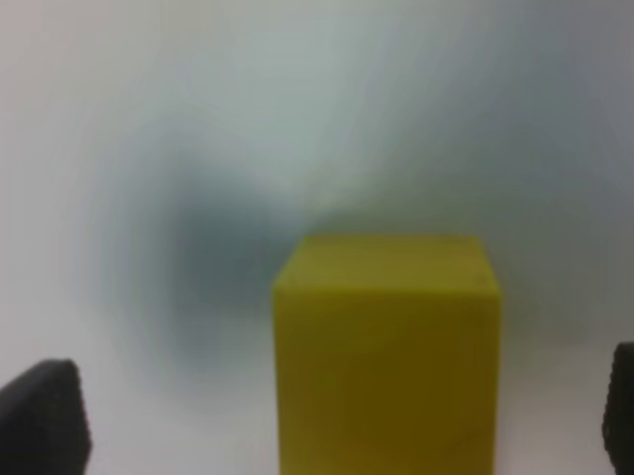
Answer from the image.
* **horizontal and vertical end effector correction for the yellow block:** 9 mm to the right; 16 mm up
